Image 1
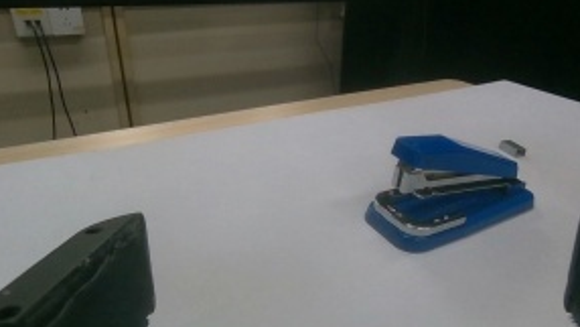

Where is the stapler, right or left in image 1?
Right.

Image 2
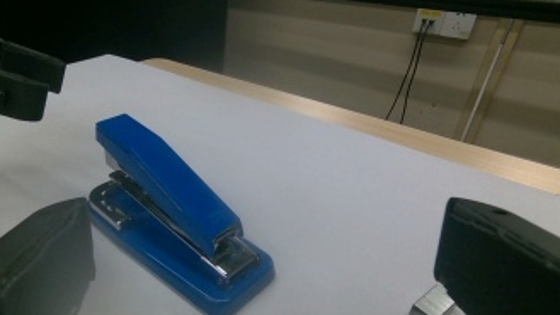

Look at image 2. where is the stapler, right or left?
Left.

